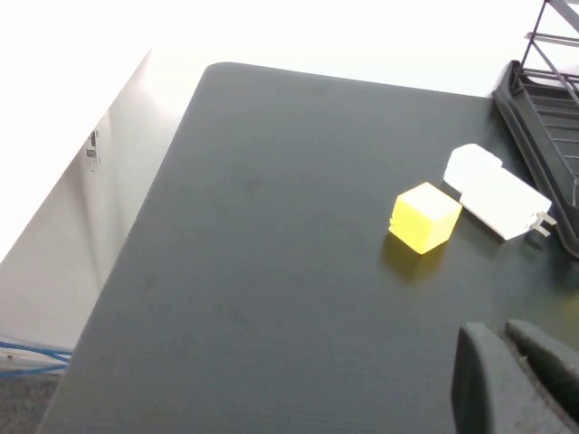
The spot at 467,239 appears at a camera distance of 45 cm.
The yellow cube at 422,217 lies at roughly 42 cm from the camera.
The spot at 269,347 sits 34 cm from the camera.
